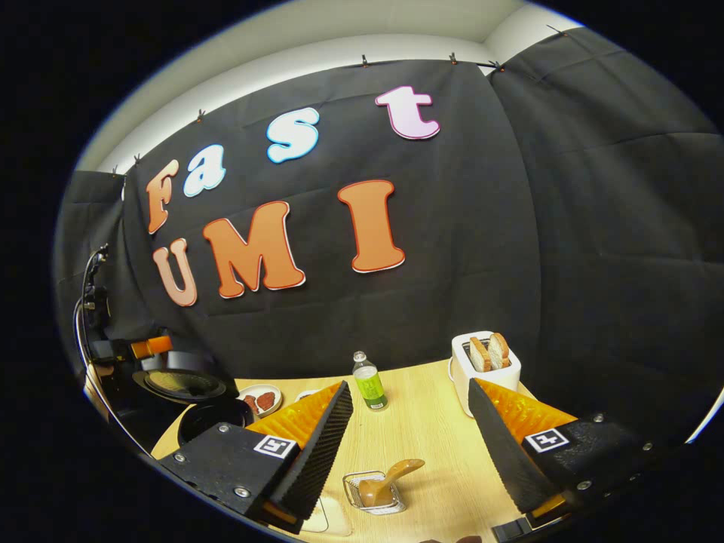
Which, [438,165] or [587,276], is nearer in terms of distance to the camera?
[587,276]

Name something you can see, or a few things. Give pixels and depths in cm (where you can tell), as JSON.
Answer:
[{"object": "small wire chopstick holder", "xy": [374, 498]}, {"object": "wooden table", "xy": [434, 437], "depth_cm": 40.4}, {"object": "white toaster", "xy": [486, 378]}, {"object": "green-labelled bottle", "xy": [369, 381], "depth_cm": 54.5}, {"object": "open rice cooker", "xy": [183, 384]}]

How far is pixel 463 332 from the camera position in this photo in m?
0.773

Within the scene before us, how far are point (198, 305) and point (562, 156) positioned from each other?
1.461m

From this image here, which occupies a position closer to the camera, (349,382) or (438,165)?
(438,165)

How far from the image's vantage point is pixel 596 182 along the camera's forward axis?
1.216ft

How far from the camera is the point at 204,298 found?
826 millimetres

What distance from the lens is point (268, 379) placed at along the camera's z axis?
34.97 inches

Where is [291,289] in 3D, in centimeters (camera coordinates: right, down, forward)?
(-24.0, 6.6, 78.6)

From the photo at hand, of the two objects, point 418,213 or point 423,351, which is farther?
point 423,351

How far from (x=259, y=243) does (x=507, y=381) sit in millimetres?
818

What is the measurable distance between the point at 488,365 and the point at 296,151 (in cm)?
87.5

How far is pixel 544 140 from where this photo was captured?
0.501 m

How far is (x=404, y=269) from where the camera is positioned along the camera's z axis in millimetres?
749

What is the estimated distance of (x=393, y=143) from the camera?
66.8 centimetres

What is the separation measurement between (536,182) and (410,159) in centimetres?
44.4

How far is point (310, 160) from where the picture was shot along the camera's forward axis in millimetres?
696

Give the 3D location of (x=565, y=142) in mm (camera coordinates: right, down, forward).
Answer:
(584, -466, 424)
